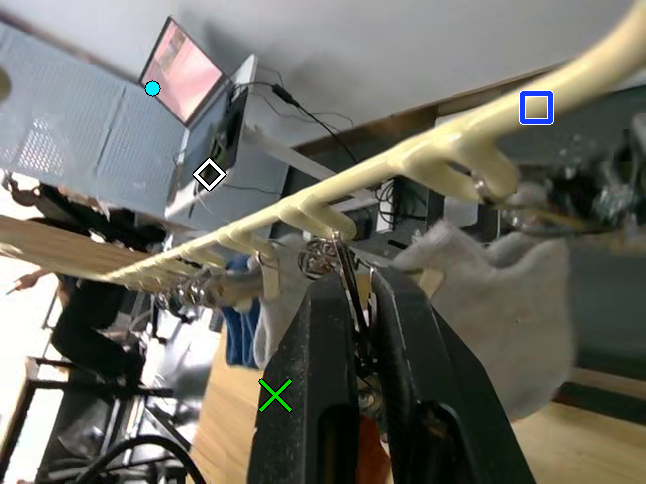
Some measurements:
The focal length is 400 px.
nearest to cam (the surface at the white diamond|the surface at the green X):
the surface at the green X
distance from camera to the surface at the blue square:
8 cm
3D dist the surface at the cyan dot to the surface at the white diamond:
45 cm
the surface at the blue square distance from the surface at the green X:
7 cm
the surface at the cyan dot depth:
128 cm
